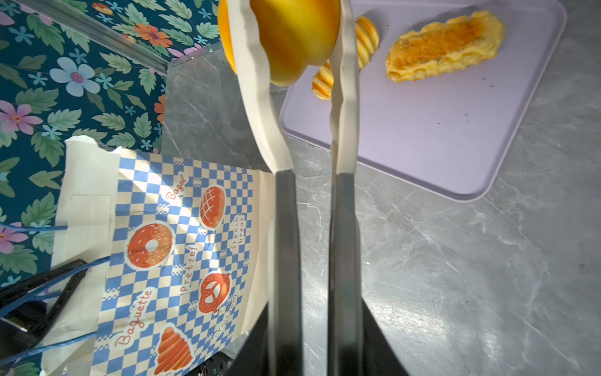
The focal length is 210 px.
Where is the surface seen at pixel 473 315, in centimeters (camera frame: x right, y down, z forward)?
(22.0, 17.4, 29.3)

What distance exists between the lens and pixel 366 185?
0.371m

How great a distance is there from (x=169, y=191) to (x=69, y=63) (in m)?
0.635

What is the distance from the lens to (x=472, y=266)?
29.7 centimetres

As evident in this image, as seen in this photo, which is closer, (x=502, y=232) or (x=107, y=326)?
(x=107, y=326)

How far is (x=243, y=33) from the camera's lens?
8.3 cm

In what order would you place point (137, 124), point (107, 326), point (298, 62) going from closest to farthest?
point (298, 62)
point (107, 326)
point (137, 124)

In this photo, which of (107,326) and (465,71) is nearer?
(107,326)

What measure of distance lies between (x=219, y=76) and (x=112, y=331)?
0.541 m

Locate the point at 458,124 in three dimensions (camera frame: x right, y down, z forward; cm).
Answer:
(21.4, -8.0, 31.5)

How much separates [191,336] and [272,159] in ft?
1.038

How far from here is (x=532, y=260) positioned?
0.270m

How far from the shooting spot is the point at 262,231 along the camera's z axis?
1.262 feet

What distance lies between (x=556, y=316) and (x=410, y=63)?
1.180 feet

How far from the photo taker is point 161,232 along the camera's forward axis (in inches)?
9.65

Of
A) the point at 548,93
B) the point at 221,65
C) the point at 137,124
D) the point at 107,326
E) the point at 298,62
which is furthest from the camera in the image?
the point at 137,124

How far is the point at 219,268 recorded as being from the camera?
0.989 feet

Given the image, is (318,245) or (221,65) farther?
(221,65)

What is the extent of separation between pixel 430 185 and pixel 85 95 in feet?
2.852

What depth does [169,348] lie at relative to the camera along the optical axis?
25.5 centimetres

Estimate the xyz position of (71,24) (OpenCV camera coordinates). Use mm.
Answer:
(-623, -373, 538)

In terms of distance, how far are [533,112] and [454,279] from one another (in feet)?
0.777

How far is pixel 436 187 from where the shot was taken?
12.68 inches
